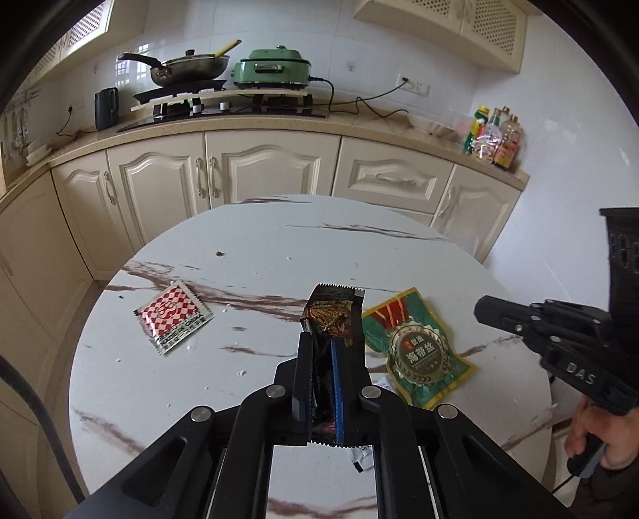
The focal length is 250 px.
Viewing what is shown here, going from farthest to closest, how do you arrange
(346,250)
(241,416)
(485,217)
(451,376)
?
1. (485,217)
2. (346,250)
3. (451,376)
4. (241,416)

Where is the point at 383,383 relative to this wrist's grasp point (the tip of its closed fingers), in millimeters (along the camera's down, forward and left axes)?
(54, 62, -55)

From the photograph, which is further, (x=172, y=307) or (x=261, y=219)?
(x=261, y=219)

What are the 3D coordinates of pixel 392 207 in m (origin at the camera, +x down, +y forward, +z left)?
(-0.244, 0.820, -0.261)

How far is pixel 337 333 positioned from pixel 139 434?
0.569 ft

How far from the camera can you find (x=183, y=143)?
1.970ft

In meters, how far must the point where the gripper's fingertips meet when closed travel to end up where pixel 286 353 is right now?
0.083

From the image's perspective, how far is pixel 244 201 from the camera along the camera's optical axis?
376 mm

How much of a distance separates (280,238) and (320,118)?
553 millimetres

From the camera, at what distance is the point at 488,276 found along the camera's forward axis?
1.060ft

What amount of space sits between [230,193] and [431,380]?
766mm

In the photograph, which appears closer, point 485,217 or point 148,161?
point 148,161

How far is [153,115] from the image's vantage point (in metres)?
0.713

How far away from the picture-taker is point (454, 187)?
76.3cm

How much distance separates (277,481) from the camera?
0.126 metres

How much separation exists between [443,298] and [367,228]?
15.3 centimetres

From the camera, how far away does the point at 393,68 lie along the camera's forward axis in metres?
0.860

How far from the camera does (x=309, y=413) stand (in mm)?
72

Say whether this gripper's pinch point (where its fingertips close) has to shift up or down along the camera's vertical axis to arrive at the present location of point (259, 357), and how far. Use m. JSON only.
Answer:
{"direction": "down", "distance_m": 0.032}

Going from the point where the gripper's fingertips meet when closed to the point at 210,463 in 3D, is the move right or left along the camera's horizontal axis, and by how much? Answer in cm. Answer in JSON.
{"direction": "left", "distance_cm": 3.0}

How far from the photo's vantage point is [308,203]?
0.394 meters

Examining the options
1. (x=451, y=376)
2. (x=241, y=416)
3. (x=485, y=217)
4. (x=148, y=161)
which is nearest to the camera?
(x=241, y=416)

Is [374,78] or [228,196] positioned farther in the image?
[374,78]

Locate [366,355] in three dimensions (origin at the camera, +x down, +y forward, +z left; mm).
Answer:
(69, 211, -43)

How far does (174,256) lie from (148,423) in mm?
198

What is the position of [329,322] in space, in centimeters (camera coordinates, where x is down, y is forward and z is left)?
(2.2, 12.2, -0.6)

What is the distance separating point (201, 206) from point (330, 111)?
63.0 cm
